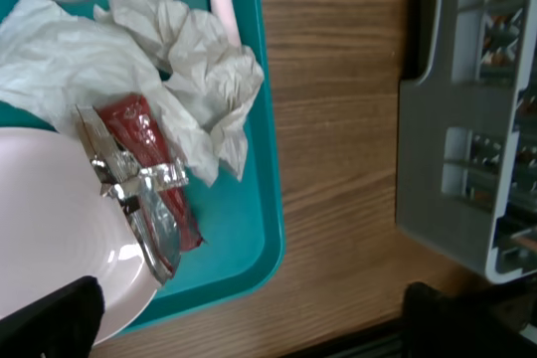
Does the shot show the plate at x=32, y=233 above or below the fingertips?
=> above
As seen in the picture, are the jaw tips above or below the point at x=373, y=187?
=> below
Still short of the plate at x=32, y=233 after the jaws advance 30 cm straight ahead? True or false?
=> false
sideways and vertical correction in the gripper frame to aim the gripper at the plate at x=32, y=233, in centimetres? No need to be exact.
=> 17 cm to the left / 7 cm down
